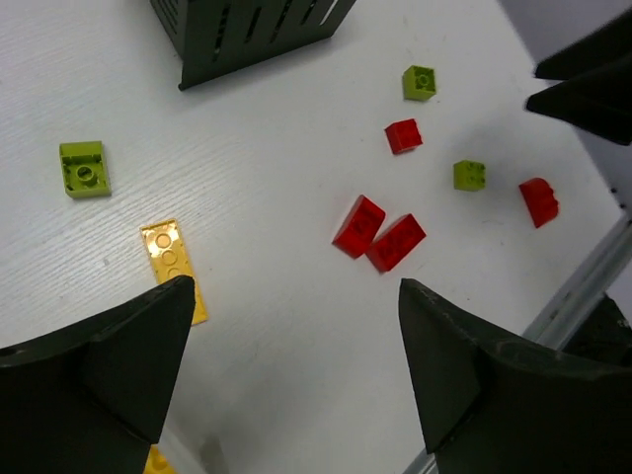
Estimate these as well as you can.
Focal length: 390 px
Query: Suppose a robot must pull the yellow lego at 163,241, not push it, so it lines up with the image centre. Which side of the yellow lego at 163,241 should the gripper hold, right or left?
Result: Right
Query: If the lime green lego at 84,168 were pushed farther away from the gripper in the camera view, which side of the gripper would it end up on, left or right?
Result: Left
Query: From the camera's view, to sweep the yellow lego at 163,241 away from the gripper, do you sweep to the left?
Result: Yes
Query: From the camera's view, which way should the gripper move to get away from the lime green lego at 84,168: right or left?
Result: Right
